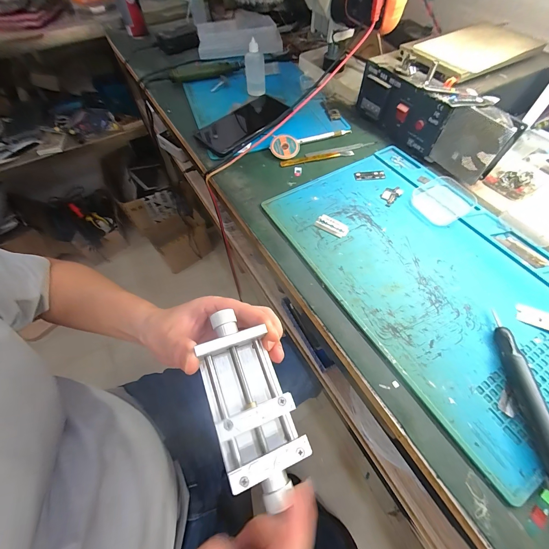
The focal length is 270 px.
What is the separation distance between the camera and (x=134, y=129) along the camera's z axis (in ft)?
2.947

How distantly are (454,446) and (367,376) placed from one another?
0.083 metres

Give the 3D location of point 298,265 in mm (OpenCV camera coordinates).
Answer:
(29, -11, 324)

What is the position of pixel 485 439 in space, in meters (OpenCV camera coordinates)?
(0.175, 0.137, 0.224)

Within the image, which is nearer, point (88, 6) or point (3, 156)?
point (88, 6)

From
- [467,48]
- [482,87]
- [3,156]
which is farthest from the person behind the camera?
[3,156]

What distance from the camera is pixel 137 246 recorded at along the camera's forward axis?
1287 mm

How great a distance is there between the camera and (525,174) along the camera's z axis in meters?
0.379

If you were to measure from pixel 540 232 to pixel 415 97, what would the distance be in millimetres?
244

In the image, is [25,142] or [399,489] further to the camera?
[25,142]

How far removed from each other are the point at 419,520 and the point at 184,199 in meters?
1.253

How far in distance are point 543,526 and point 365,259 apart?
252 millimetres

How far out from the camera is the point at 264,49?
61.1 cm

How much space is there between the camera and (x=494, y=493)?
0.207m

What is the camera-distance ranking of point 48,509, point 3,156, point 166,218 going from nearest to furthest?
point 48,509
point 3,156
point 166,218

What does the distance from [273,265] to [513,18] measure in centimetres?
62.7

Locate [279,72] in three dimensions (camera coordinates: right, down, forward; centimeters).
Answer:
(1.0, -42.9, 57.4)

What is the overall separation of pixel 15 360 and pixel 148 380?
0.278 m

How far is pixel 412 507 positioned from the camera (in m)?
0.321

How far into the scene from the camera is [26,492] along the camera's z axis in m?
0.222

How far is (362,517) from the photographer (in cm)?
78.6

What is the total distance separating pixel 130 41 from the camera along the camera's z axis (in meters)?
0.721

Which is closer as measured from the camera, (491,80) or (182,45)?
(491,80)
